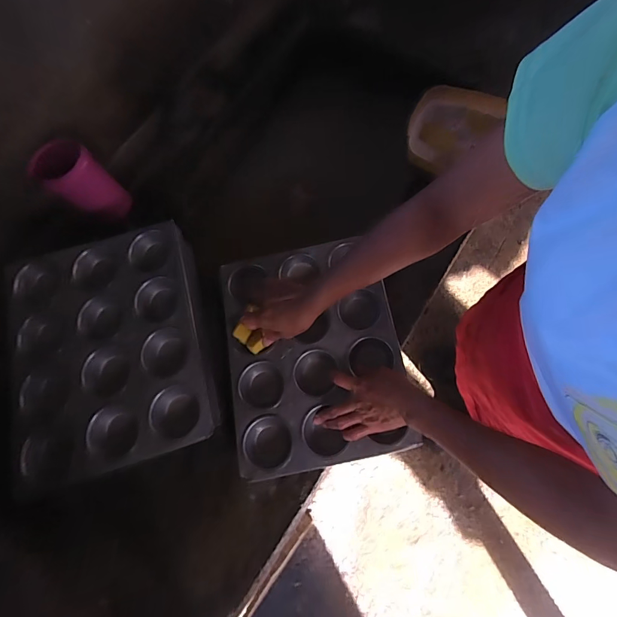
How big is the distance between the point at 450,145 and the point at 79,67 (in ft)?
2.205

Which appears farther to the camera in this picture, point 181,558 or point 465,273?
point 465,273

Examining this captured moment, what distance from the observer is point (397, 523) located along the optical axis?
1186 mm

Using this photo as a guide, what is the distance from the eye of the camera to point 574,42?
20.6 cm

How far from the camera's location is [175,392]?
21.65 inches

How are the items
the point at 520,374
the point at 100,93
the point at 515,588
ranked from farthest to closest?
the point at 515,588, the point at 100,93, the point at 520,374

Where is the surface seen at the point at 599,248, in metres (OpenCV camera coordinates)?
(0.180, -0.038, 0.207)

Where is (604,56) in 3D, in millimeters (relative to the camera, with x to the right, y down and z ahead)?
(166, -142, 180)

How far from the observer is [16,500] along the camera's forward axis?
55.1cm

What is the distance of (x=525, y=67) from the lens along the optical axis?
0.815 ft

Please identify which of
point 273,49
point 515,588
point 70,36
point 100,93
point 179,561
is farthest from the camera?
point 515,588

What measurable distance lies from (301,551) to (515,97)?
1.328 metres

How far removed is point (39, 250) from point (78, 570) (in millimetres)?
536

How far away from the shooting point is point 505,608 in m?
1.104

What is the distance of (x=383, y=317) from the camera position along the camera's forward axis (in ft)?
1.878

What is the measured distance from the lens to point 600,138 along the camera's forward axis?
0.184 m

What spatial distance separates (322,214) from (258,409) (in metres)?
0.428

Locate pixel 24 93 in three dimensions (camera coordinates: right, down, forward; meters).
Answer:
(-0.459, -0.357, 0.624)

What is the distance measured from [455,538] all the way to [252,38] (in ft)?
4.832

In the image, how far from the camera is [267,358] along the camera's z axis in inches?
23.05

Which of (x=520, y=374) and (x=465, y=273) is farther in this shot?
(x=465, y=273)

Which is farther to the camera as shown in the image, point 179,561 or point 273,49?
point 273,49

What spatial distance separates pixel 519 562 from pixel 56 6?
1712mm
